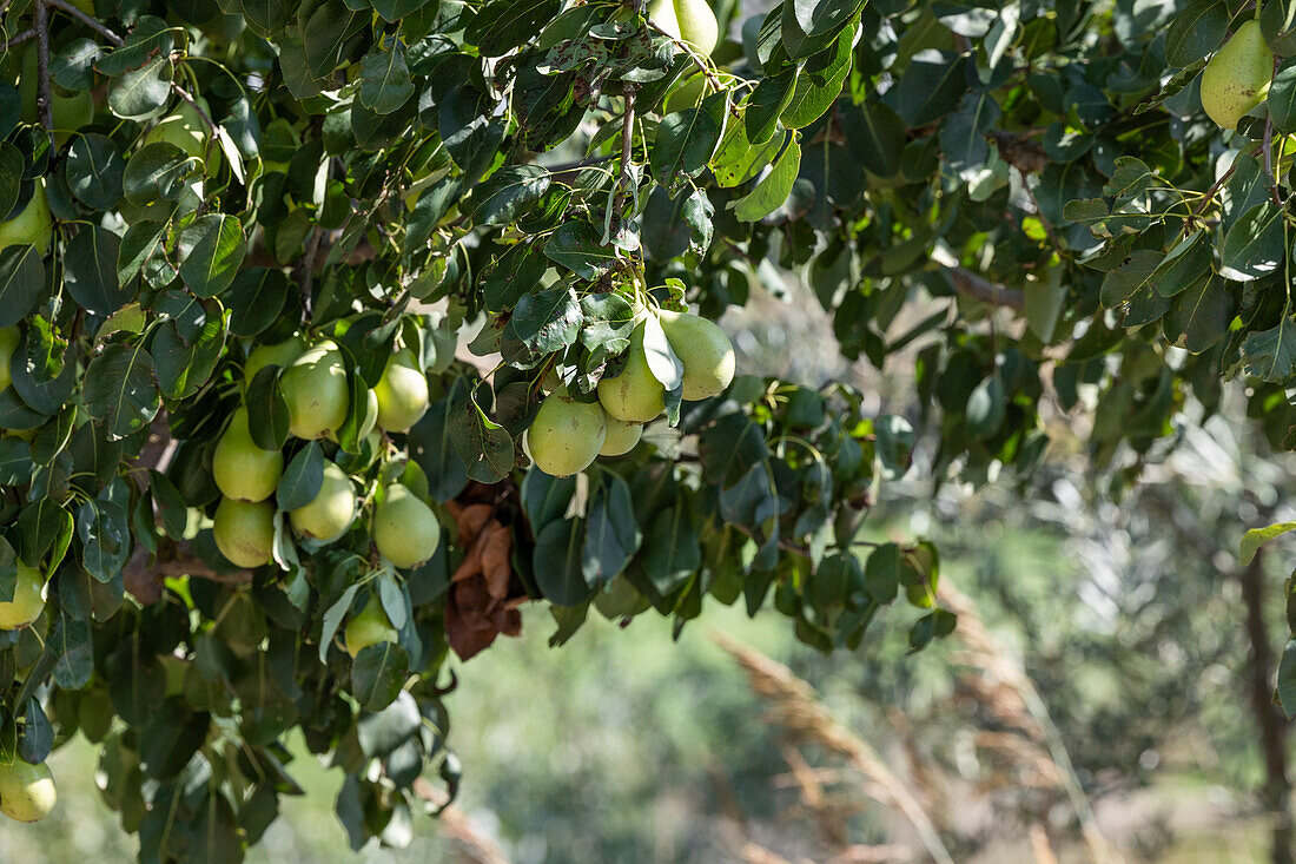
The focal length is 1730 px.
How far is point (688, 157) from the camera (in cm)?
111.9
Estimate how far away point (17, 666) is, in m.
1.406
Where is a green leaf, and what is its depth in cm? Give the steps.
Position in the image: (121, 389)
Edges: (120, 343), (124, 437)
Size in the image = √((124 - 120)² + (437 - 343)²) = 94 px
Real size ≈ 7.0 cm
Depth = focal length · real size / size in the image = 1730 · 7.0 / 94 = 128.8 cm
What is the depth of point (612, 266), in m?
1.118
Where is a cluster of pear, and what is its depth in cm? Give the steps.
Position in the image: (338, 489)
Edges: (237, 565), (405, 349)
Size in the image = √((405 - 237)² + (565 - 349)²) = 274 px
Real size ≈ 22.6 cm
Depth = focal length · real size / size in the image = 1730 · 22.6 / 274 = 142.7 cm
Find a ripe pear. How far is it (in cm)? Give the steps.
Position in the image: (1236, 76)
Edges: (1217, 123), (1258, 22)
Size in the image = √((1258 - 1217)² + (123 - 22)²) = 109 px
Real size ≈ 7.9 cm
Depth = focal length · real size / size in the image = 1730 · 7.9 / 109 = 125.4 cm
